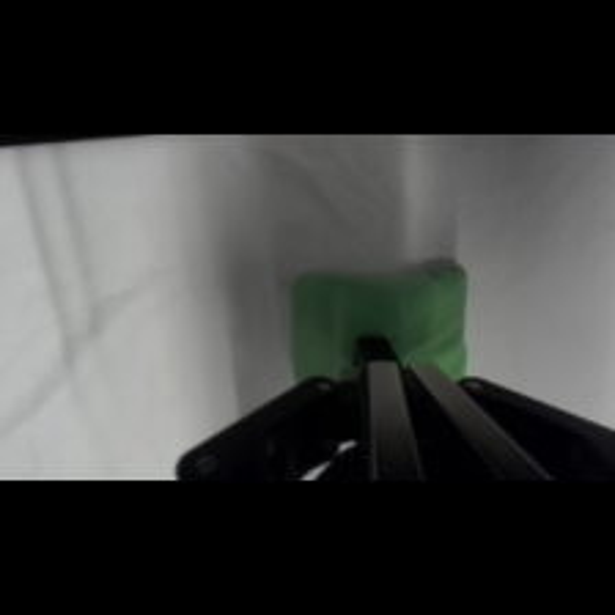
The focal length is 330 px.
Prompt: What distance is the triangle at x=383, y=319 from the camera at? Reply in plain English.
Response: The triangle at x=383, y=319 lies at roughly 15.2 centimeters from the camera.

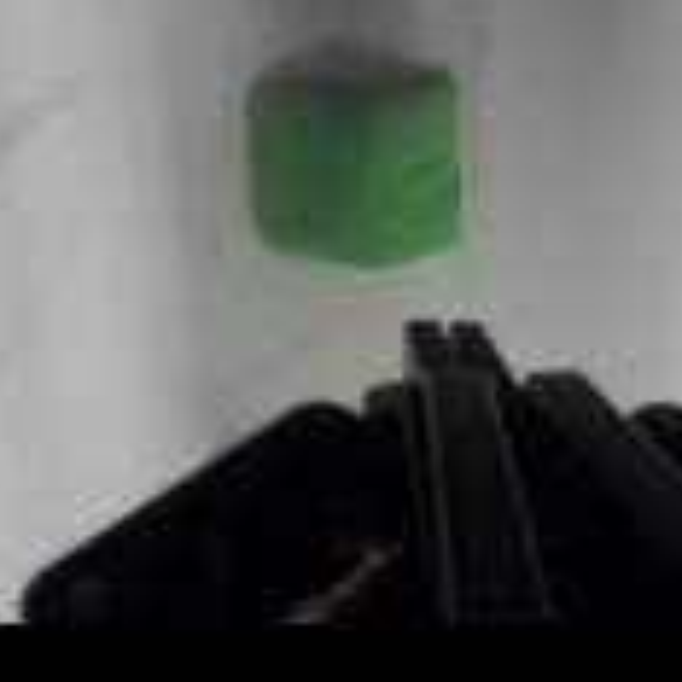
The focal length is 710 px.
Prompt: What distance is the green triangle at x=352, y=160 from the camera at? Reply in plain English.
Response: The green triangle at x=352, y=160 lies at roughly 30.0 centimeters from the camera.

